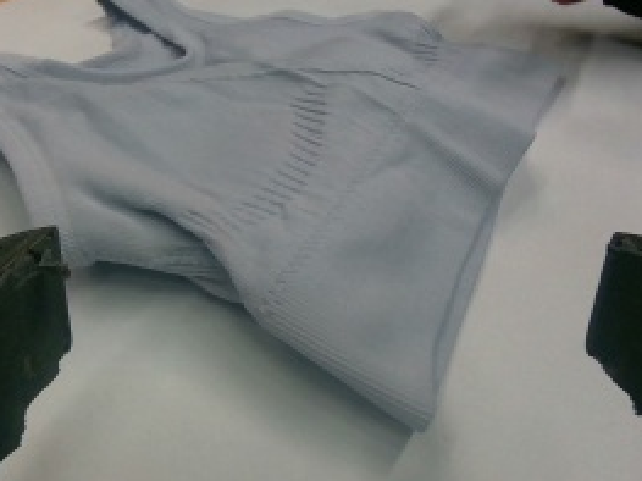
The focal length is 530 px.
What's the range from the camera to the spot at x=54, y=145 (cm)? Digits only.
20.5
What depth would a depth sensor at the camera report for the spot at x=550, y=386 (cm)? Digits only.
18.4
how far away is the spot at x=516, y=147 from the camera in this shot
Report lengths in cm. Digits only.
25.1
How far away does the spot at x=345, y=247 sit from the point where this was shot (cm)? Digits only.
18.3
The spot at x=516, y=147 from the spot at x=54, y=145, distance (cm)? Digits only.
20.2
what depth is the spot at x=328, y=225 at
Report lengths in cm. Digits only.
18.7
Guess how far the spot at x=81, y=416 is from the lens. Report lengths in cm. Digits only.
16.2
